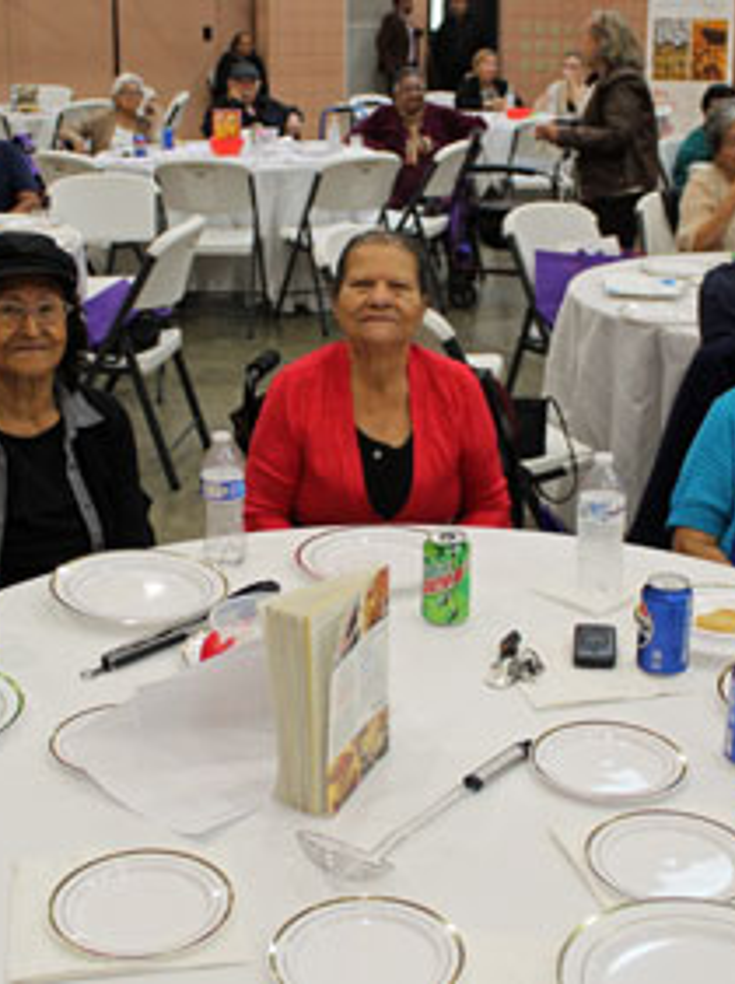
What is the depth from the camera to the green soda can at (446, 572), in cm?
204.7
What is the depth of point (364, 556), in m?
2.319
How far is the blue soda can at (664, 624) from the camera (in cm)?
188.3
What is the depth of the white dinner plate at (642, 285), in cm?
454.1
